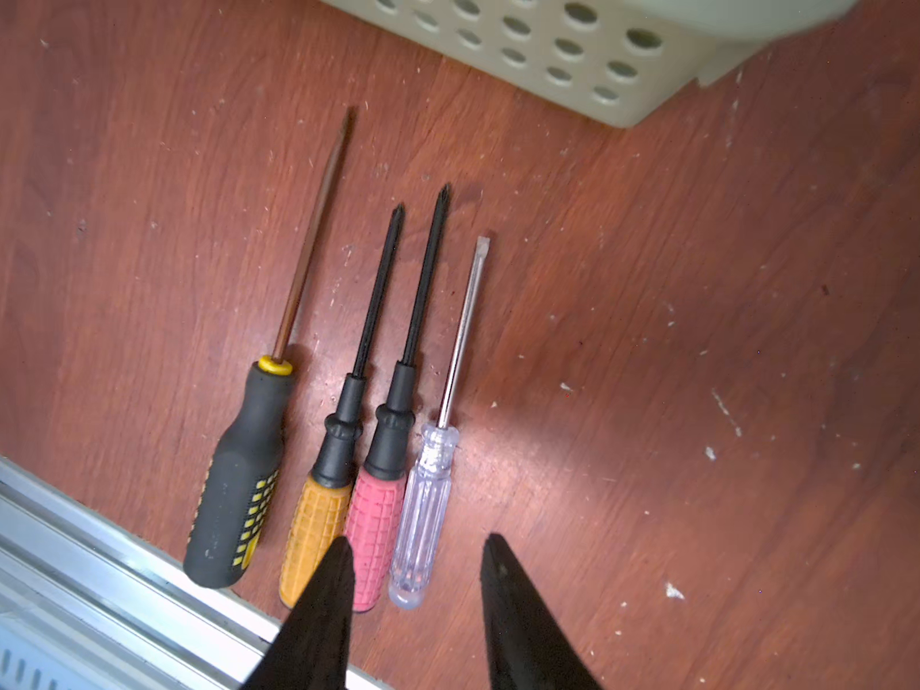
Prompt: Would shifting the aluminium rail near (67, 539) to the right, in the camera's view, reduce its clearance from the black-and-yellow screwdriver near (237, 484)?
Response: yes

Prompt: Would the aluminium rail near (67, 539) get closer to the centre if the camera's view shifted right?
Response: no

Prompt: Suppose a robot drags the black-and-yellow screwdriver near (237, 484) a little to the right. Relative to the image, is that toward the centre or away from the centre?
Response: toward the centre

